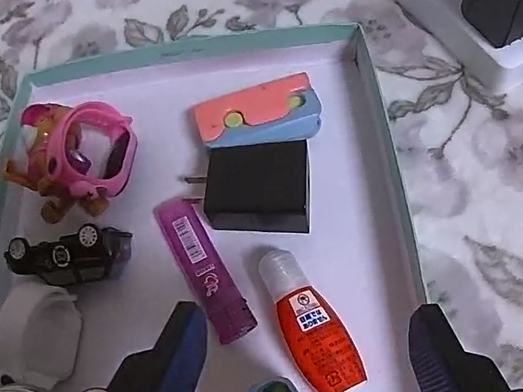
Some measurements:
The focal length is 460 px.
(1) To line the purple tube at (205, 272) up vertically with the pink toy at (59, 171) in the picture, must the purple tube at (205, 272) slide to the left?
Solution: yes
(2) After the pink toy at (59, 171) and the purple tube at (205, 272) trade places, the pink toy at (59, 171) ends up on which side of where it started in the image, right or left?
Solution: right
